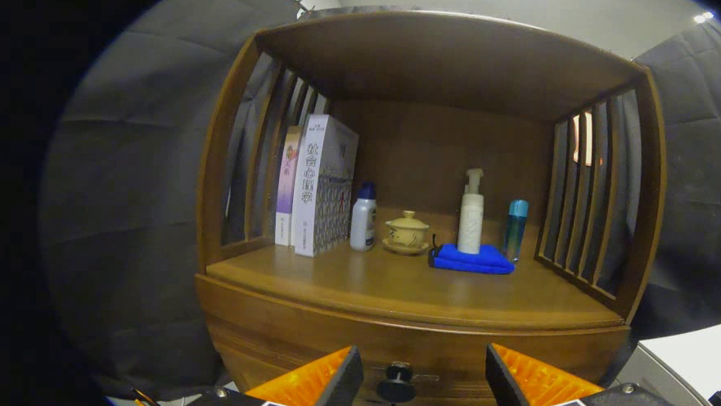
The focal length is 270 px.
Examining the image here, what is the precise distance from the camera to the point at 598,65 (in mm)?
193

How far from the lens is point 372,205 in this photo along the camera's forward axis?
47.0 centimetres

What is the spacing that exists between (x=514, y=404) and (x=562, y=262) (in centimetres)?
43.4

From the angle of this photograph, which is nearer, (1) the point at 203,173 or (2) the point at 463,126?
(1) the point at 203,173

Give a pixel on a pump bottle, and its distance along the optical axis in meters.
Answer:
[470,213], 0.462 meters

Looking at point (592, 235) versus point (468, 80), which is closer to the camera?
point (592, 235)

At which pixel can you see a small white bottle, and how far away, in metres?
[362, 217], 0.462 metres

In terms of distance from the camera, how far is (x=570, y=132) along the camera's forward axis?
1.295ft

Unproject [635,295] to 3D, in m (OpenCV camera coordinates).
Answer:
(0.290, 0.106, 0.154)

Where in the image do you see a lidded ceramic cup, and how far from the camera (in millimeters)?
(407, 232), 454 millimeters

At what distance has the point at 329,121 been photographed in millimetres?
404

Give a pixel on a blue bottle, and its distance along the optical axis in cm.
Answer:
(515, 228), 42.8 cm

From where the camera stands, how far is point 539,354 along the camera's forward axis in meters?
0.19

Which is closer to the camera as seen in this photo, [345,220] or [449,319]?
[449,319]

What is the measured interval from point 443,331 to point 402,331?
4.0 centimetres

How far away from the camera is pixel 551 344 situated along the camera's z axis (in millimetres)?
182

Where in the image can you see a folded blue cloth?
[470, 259]

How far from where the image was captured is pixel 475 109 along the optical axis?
20.71 inches

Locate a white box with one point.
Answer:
[702, 364]

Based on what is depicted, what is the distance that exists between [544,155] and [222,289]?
663 millimetres

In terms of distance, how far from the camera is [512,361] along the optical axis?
97mm

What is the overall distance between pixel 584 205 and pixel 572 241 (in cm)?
7.6

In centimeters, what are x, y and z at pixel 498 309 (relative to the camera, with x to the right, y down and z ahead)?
(14.5, 13.0, 23.8)
